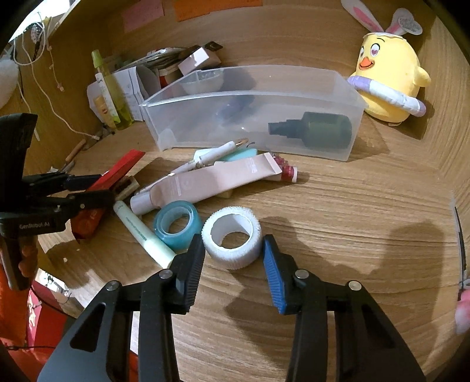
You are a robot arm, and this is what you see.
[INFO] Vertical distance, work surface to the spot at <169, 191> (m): 0.018
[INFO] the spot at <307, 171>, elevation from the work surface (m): 0.000
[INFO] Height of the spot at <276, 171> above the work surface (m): 0.021
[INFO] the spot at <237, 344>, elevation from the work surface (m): 0.000
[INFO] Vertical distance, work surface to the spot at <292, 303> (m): 0.052
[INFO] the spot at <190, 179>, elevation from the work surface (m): 0.020
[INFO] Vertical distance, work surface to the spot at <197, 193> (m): 0.015
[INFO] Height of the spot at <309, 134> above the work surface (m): 0.030
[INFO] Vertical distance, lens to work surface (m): 0.129
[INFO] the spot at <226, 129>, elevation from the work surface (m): 0.031
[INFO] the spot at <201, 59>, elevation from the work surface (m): 0.097
